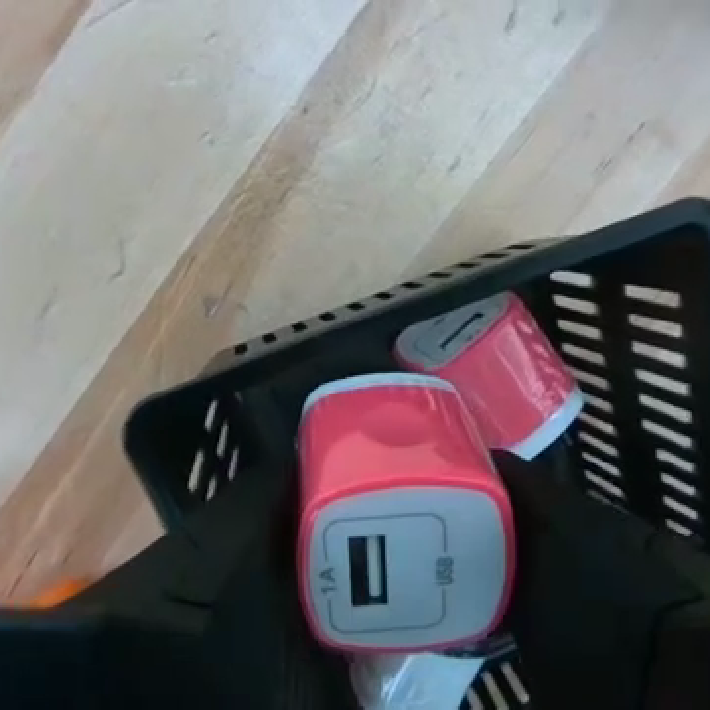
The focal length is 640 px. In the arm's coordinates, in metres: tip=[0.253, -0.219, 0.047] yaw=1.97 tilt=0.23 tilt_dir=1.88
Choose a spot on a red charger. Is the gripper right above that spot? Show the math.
Red charger: pixel (403, 523)
Spot straight below the gripper: (394, 472)
Offset right in the image: about -0.007 m
Offset up in the image: about 0.008 m, after correcting for the viewing angle (in raw pixels, the point is below the landing spot)
Image right, in the arm's axes = (cos(yaw), sin(yaw)) = (cos(1.97), sin(1.97)) = (-0.389, 0.921)
Image up, in the arm's axes = (-sin(yaw), cos(yaw)) = (-0.921, -0.389)
Move = offset right * image right + offset up * image up = -0.007 * (-0.389, 0.921) + 0.008 * (-0.921, -0.389) = (-0.005, -0.010) m
Target = tip + move = (0.253, -0.219) + (-0.005, -0.010) = (0.248, -0.229) m
Length of the move = sqrt((-0.005)^2 + (-0.010)^2) = 0.011 m
Lined up (within 0.02 m)? 0.011 < 0.02, so yes
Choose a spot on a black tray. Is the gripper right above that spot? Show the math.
Black tray: pixel (645, 375)
Spot straight below the gripper: (394, 472)
Offset right in the image: about 0.068 m
Offset up in the image: about 0.002 m
Image right, in the arm's axes = (cos(yaw), sin(yaw)) = (cos(1.97), sin(1.97)) = (-0.389, 0.921)
Image up, in the arm's axes = (-sin(yaw), cos(yaw)) = (-0.921, -0.389)
Move = offset right * image right + offset up * image up = 0.068 * (-0.389, 0.921) + 0.002 * (-0.921, -0.389) = (-0.028, 0.062) m
Target = tip + move = (0.253, -0.219) + (-0.028, 0.062) = (0.225, -0.157) m
Length of the move = sqrt((-0.028)^2 + 0.062^2) = 0.068 m
Lined up (within 0.02 m)? 0.068 >= 0.02, so no
